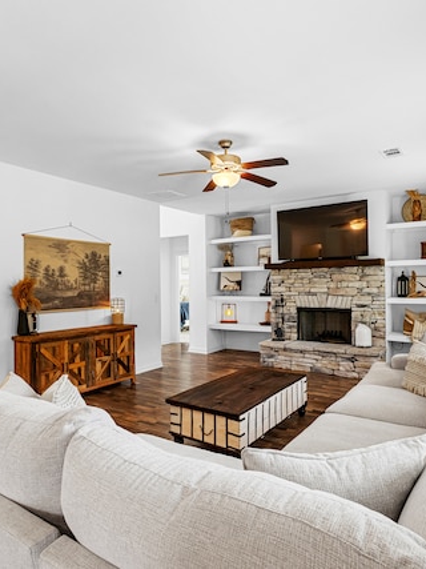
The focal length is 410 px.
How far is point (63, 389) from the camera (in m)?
1.780
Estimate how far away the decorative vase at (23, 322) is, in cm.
430.3
